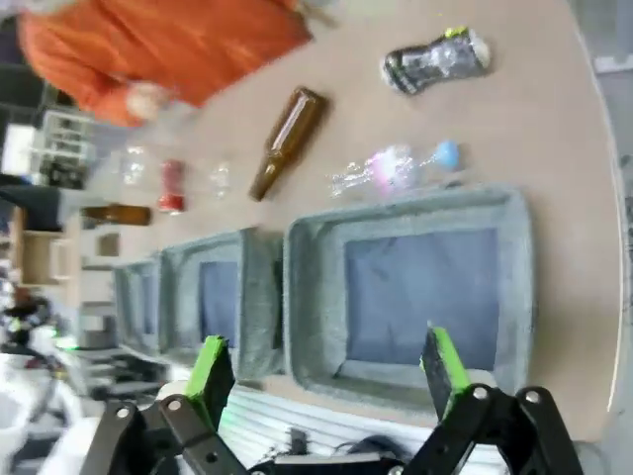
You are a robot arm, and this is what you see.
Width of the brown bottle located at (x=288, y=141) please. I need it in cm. 5.7
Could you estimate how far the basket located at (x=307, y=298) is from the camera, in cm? 47.4
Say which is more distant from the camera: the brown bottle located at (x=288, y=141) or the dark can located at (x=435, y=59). brown bottle
